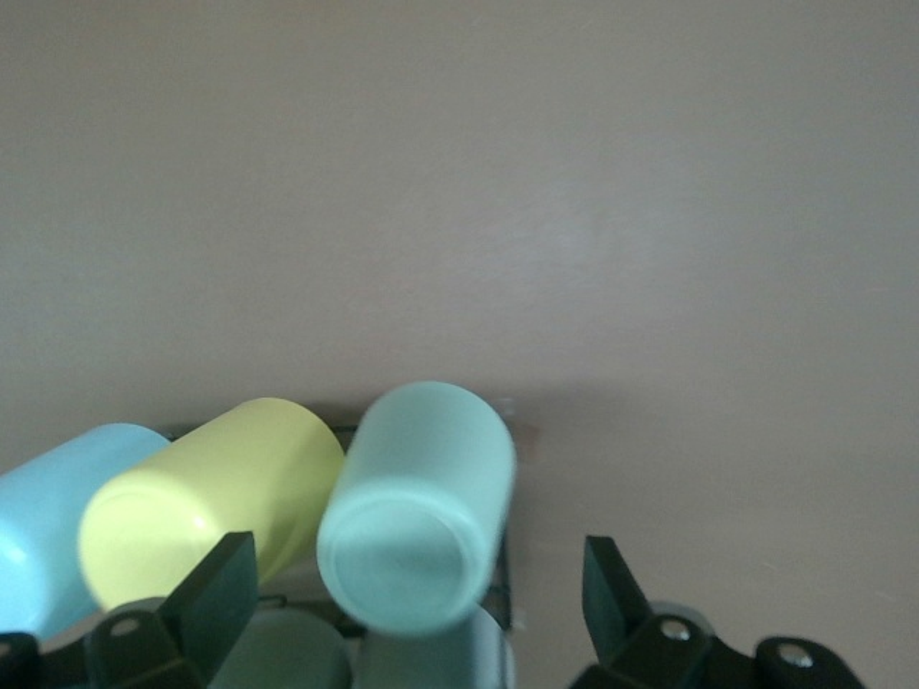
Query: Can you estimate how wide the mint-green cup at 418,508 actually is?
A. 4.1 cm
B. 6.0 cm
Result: B
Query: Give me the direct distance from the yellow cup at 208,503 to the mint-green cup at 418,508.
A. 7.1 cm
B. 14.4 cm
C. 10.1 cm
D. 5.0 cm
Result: A
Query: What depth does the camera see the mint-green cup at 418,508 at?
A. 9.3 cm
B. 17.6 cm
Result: B
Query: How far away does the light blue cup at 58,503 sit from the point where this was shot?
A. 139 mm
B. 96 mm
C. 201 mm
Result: C
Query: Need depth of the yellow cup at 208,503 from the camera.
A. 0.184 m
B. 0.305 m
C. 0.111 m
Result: A
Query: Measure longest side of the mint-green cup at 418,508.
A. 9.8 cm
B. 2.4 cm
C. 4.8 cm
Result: A
